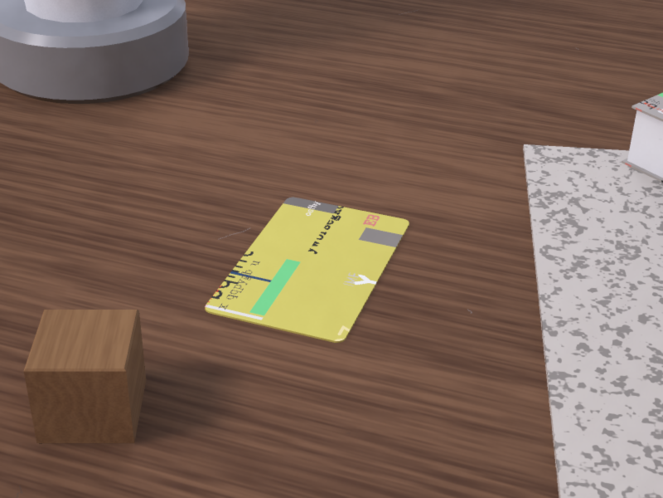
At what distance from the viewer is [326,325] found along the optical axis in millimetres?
390

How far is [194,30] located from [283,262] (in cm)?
23.9

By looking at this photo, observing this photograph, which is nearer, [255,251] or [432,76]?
[255,251]

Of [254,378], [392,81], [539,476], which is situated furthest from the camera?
[392,81]

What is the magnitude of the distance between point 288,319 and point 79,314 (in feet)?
0.263

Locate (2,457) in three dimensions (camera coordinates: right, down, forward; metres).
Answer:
(-0.101, 0.064, 0.334)

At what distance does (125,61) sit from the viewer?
52.7 cm

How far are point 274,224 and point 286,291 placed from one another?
0.047m

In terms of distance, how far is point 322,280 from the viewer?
413 millimetres

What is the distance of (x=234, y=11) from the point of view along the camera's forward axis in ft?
2.100

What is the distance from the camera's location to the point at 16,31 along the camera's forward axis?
0.522 meters

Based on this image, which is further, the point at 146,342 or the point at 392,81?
the point at 392,81

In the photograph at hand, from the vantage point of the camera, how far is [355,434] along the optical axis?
1.132 ft

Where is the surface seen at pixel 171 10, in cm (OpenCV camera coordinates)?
(-8.0, -11.9, 54.6)

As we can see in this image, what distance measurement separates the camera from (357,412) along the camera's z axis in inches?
13.91

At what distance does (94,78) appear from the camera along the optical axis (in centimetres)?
52.6

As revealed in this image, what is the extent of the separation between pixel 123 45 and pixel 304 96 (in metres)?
0.092
